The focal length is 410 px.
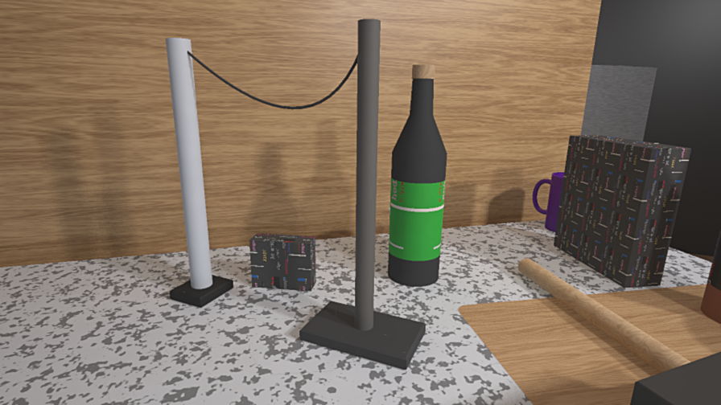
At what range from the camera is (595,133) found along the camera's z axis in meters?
2.045

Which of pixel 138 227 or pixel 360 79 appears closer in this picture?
pixel 360 79

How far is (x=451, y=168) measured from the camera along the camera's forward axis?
859 millimetres

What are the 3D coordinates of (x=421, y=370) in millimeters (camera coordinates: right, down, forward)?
(60, 167, 401)

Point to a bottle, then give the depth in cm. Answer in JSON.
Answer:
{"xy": [418, 190], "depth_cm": 53.8}

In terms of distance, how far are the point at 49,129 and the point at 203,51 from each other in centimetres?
26.9

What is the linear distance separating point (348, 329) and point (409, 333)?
2.62 inches

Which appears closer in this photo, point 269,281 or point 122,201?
point 269,281

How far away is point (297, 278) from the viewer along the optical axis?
55.4cm

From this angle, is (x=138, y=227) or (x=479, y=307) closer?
(x=479, y=307)

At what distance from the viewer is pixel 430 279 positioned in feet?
1.895

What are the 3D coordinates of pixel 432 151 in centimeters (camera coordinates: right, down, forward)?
(9.4, -6.7, 52.9)

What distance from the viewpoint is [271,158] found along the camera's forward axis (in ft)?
2.453

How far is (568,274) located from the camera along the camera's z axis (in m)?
0.622

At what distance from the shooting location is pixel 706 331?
47.5 cm

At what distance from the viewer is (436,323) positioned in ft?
1.588

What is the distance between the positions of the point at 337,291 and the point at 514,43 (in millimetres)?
625

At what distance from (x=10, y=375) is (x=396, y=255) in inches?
17.26

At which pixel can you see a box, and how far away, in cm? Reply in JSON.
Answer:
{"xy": [620, 206], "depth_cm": 58.1}
